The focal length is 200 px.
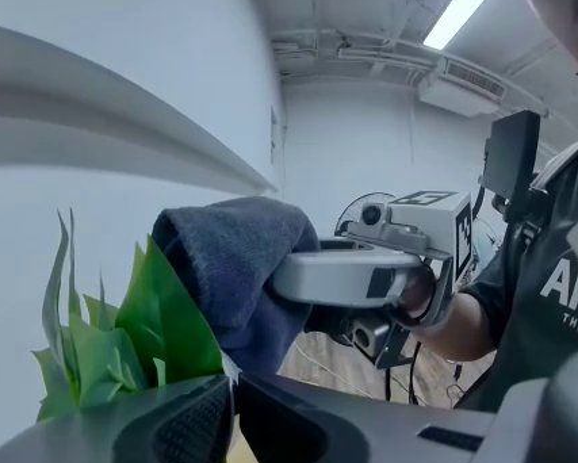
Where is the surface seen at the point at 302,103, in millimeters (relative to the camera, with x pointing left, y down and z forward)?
(-254, -1774, 2781)

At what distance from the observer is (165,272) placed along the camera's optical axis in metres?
0.088

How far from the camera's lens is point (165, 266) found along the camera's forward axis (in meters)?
0.089

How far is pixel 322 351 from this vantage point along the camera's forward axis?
1712 millimetres

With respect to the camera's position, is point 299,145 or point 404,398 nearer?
point 404,398

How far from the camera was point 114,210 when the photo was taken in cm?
41.7

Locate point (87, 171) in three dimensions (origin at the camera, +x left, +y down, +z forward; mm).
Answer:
(442, -169, 328)

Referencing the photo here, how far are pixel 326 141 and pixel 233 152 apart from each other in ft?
6.971

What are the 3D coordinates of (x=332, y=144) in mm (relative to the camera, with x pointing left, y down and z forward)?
(-587, -1139, 2735)

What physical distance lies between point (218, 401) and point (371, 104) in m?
3.303

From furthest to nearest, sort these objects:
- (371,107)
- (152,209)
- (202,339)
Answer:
1. (371,107)
2. (152,209)
3. (202,339)

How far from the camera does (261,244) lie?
0.299 ft

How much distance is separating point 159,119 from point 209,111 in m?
0.202

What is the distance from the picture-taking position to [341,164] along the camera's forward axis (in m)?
2.719

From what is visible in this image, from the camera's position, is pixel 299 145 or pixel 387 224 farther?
pixel 299 145

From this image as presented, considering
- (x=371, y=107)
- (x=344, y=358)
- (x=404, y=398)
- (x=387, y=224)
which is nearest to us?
(x=387, y=224)

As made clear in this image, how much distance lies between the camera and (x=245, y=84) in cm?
107.5

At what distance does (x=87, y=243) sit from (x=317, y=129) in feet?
9.591

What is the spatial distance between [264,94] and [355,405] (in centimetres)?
196.8

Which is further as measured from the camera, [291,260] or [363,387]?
[363,387]

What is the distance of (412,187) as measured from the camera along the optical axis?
2.583 metres

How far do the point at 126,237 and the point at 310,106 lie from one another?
117.25 inches

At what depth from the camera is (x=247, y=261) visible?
0.085 metres
